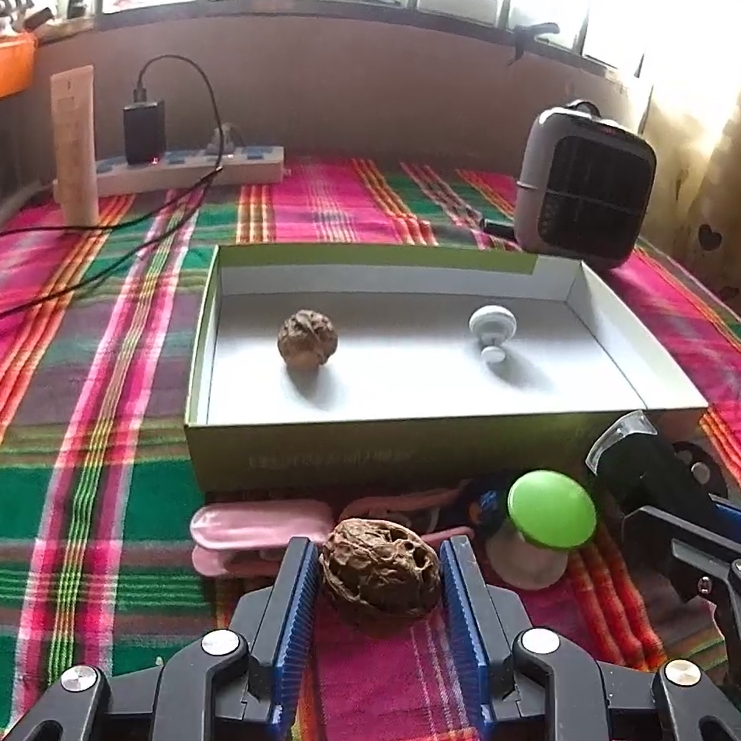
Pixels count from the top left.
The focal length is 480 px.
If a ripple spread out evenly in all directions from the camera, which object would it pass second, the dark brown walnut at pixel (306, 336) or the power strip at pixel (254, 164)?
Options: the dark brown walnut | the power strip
the power strip
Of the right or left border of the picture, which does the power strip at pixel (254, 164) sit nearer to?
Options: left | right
left
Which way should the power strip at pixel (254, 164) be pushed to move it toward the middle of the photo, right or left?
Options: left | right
right
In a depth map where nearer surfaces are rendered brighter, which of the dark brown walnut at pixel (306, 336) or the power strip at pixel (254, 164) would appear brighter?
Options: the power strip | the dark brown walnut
the dark brown walnut
